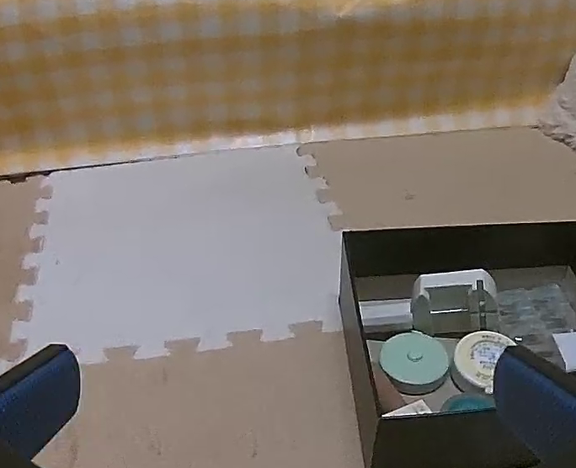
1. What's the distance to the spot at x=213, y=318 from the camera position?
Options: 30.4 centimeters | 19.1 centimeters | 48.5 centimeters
48.5 centimeters
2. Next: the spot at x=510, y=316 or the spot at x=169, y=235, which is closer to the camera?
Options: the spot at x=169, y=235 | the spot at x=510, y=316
the spot at x=510, y=316
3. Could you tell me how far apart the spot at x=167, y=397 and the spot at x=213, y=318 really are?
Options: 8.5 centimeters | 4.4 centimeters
8.5 centimeters
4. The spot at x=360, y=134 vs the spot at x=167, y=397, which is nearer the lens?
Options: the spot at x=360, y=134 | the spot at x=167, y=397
the spot at x=167, y=397
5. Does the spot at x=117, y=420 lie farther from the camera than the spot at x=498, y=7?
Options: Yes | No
No
